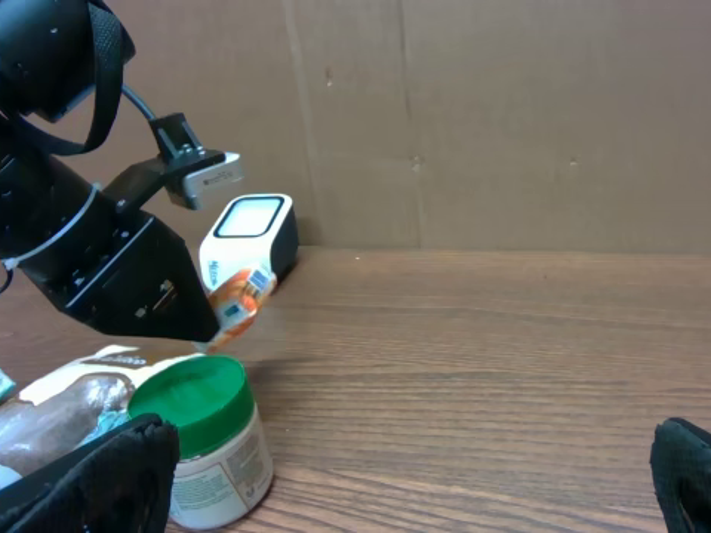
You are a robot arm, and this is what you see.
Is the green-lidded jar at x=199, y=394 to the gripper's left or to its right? left
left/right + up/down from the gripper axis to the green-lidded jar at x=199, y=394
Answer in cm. left 13 / down 11
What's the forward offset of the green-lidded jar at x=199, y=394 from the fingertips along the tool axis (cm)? 15
